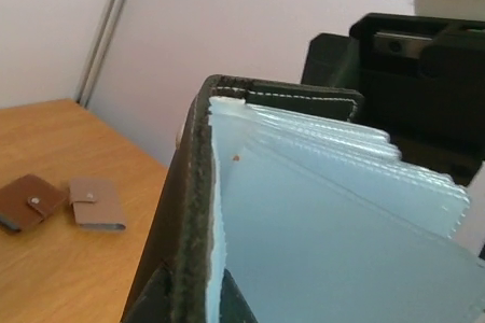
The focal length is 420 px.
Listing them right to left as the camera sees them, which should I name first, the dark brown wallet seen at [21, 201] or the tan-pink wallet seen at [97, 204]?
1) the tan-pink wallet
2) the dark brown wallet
1
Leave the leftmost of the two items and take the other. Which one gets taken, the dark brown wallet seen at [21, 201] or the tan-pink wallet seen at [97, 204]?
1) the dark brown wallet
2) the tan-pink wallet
2
